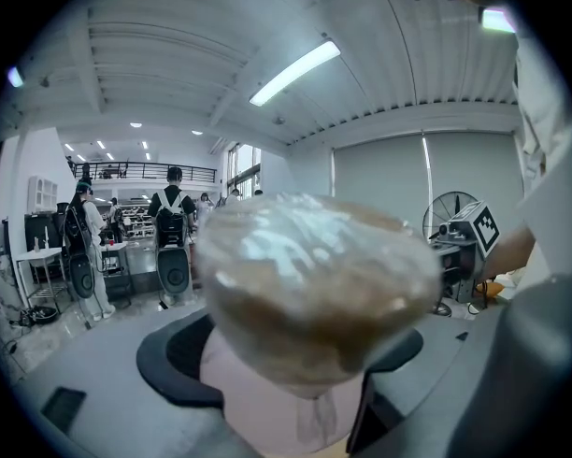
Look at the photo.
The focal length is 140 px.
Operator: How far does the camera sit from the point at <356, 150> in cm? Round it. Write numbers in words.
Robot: two hundred forty-seven centimetres
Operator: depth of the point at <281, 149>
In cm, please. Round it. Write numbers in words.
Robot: three hundred thirty-two centimetres
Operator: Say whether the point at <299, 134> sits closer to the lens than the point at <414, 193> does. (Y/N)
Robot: N
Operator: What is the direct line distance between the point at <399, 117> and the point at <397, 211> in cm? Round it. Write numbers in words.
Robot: one hundred sixty-four centimetres
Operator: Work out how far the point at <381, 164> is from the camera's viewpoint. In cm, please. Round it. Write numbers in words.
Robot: two hundred seventeen centimetres
